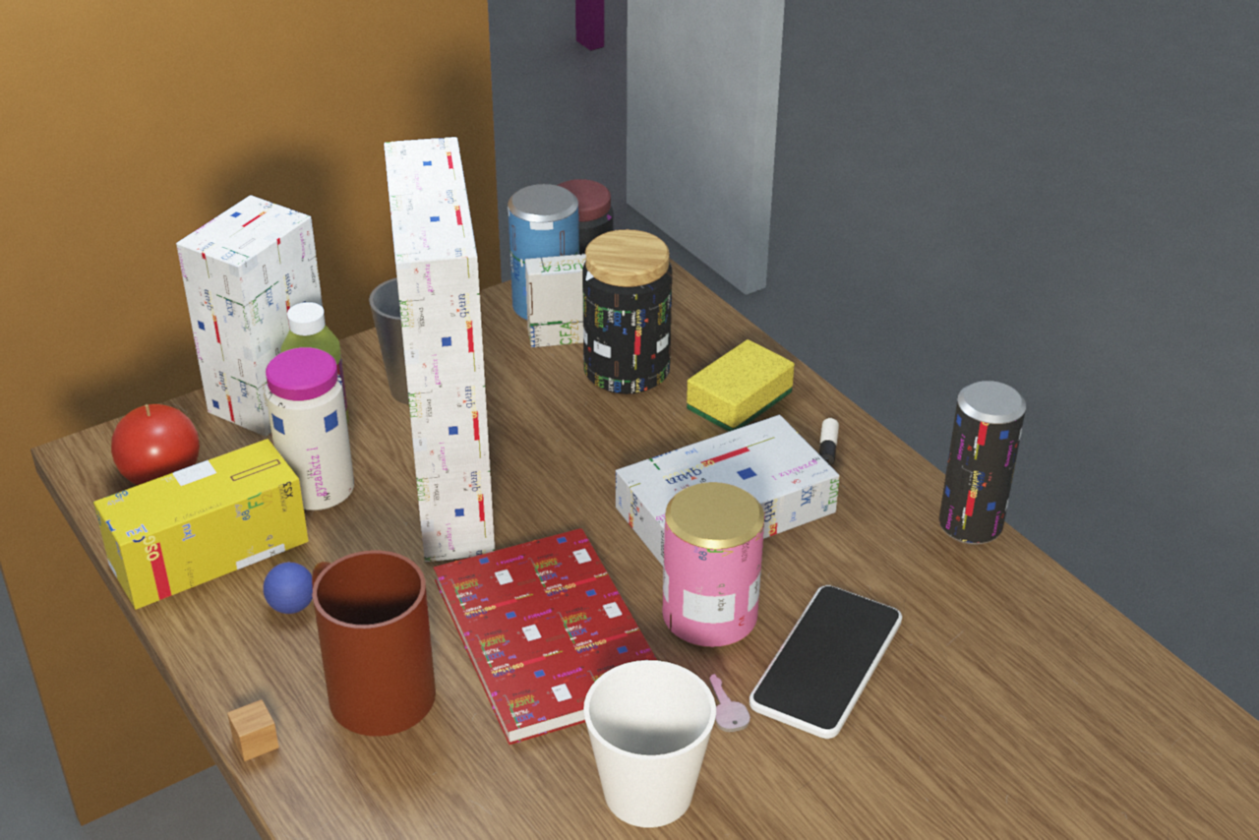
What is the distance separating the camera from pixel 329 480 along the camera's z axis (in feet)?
4.567

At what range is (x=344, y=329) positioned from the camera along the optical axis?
202.6cm

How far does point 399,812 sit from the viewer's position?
1.164 metres

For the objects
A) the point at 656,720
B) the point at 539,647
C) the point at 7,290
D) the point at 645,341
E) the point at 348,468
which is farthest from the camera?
the point at 7,290

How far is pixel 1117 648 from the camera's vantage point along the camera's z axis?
4.239 feet

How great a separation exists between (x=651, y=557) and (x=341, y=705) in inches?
11.48

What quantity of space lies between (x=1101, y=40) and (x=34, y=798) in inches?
119.12

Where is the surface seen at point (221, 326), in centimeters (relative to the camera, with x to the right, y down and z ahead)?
(-34.8, -8.0, 143.7)

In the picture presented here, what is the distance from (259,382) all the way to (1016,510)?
1585 millimetres

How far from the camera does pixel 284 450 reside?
4.506 ft

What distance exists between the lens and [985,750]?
1.211m

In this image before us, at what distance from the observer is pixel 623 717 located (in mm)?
1176

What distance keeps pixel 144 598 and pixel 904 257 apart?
7.361 feet

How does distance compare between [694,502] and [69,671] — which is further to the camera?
[69,671]

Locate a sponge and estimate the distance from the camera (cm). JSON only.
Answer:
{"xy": [740, 386], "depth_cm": 149.8}

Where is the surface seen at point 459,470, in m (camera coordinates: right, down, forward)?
(-0.132, 0.039, 1.311)

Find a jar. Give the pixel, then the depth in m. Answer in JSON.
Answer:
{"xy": [311, 424], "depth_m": 1.352}

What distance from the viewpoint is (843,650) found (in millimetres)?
1277

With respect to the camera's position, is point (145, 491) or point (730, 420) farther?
point (730, 420)
